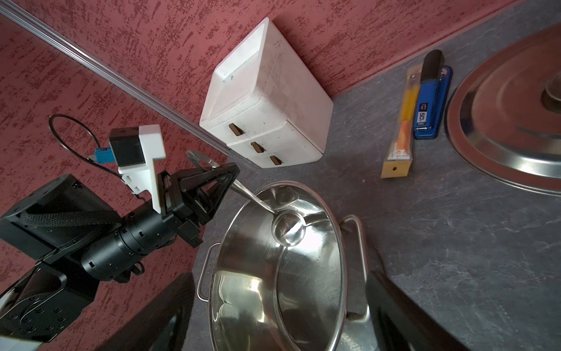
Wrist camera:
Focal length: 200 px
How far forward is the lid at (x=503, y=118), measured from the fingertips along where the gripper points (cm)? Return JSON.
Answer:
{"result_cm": 23.3}
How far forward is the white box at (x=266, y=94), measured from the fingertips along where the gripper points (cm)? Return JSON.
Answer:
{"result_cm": 36.1}
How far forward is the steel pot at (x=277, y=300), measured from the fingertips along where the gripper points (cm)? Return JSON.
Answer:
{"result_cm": 20.5}
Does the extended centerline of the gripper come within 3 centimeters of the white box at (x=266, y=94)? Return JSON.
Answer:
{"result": false}
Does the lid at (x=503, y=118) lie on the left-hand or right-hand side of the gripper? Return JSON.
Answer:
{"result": "right"}
